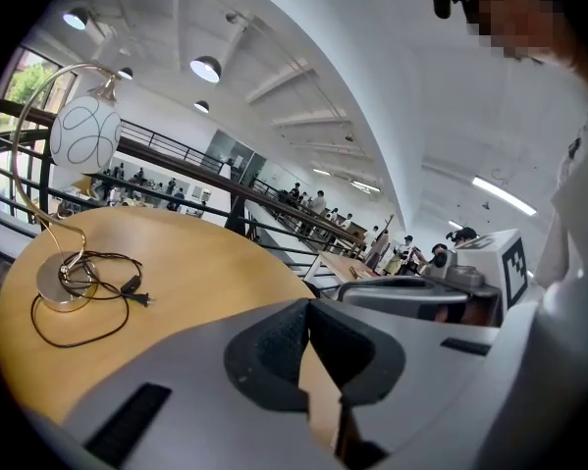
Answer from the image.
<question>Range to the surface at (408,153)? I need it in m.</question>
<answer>approx. 2.12 m</answer>
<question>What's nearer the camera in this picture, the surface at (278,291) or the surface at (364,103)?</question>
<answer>the surface at (278,291)</answer>
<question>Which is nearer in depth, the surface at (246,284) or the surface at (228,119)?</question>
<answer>the surface at (246,284)</answer>
